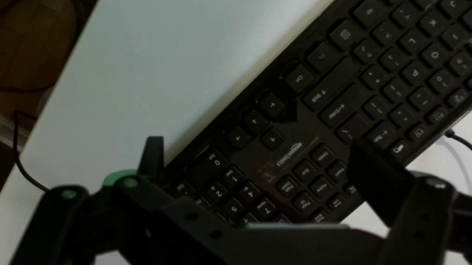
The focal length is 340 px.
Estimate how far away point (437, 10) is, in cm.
25.8
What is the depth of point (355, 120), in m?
0.273
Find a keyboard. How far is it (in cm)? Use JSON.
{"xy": [377, 77], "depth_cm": 26.8}
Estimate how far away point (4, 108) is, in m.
1.116
